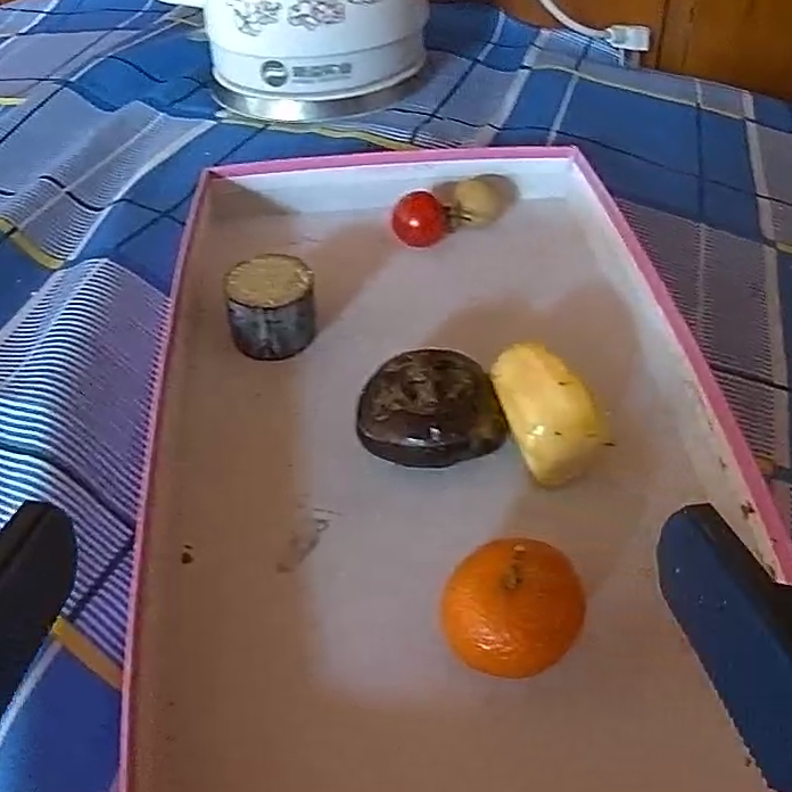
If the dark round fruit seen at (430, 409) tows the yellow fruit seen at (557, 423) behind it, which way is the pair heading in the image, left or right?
Left
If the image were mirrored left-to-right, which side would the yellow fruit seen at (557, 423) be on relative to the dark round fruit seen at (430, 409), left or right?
Left
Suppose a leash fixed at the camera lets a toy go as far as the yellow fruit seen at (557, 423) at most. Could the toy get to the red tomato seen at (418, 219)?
No
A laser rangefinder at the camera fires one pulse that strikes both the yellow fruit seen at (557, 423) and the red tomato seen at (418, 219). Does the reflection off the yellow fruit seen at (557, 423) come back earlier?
Yes
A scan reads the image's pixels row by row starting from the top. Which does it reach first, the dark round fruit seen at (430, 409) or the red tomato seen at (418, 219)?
The red tomato
